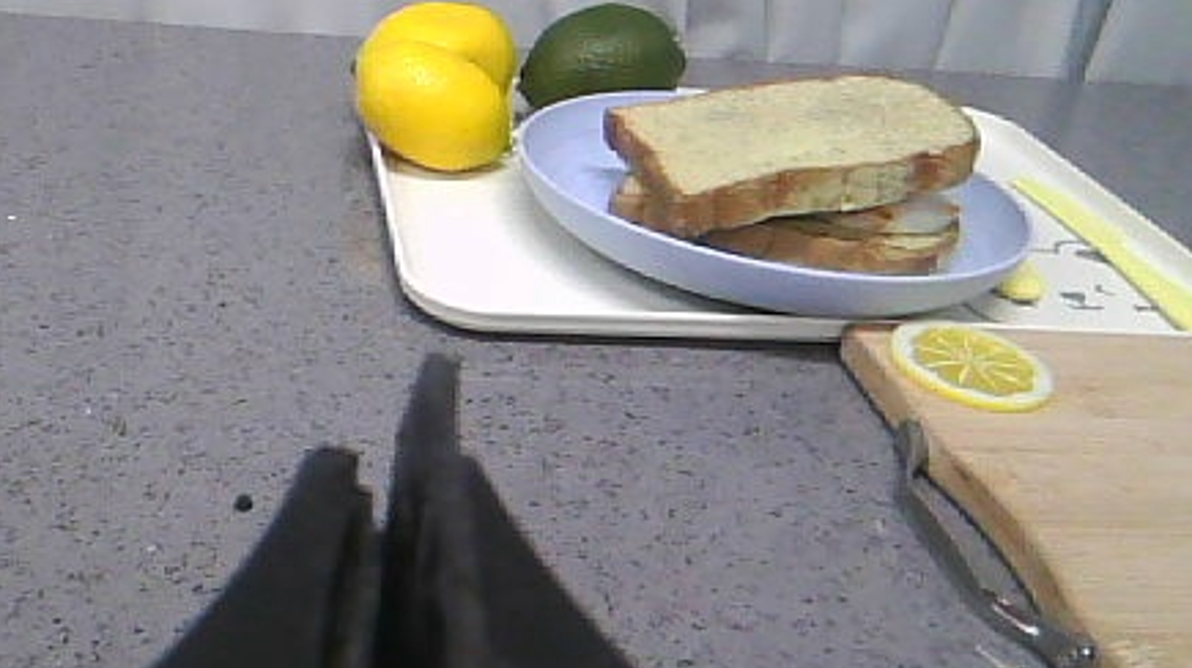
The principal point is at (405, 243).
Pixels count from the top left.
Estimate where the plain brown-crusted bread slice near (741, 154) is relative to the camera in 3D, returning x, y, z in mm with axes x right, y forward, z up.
139, 556, 37
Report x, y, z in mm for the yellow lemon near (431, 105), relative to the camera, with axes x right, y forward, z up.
12, 622, 64
